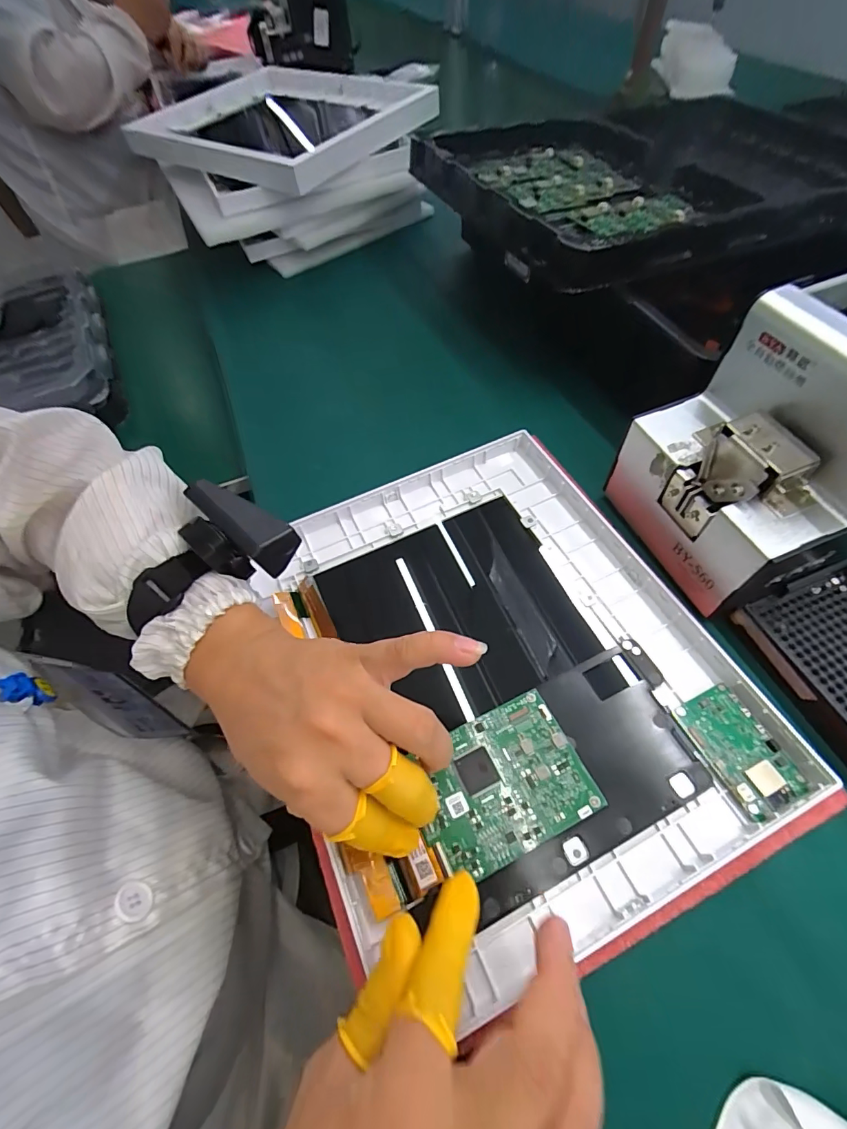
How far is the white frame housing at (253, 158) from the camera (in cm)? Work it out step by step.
Edge pixels: (124, 130), (439, 102)
Real span ~ 44.3 cm
Apparent span = sqrt((439 - 124)**2 + (130 - 102)**2) = 316 px
Focal length ~ 450 px
Depth = focal length * real span / apparent span = 450 * 44.3 / 316 = 63.1 cm
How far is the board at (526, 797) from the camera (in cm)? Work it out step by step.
Edge pixels: (424, 837), (573, 747)
Real span ~ 9.7 cm
Apparent span = sqrt((573 - 424)**2 + (837 - 747)**2) = 174 px
Depth = focal length * real span / apparent span = 450 * 9.7 / 174 = 25.1 cm
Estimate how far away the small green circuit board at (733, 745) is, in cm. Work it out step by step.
Edge pixels: (696, 696), (786, 808)
Real span ~ 8.1 cm
Apparent span = sqrt((786 - 696)**2 + (808 - 696)**2) = 144 px
Depth = focal length * real span / apparent span = 450 * 8.1 / 144 = 25.3 cm
